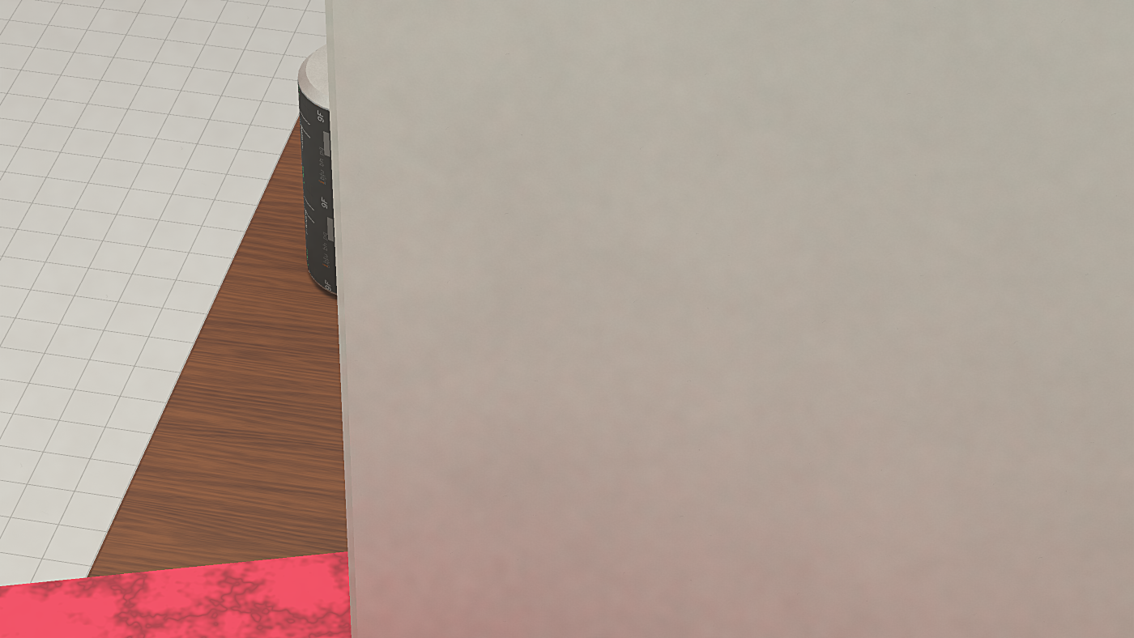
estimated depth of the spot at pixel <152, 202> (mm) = 2578
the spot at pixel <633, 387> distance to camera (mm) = 1127
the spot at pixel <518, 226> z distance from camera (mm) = 1086
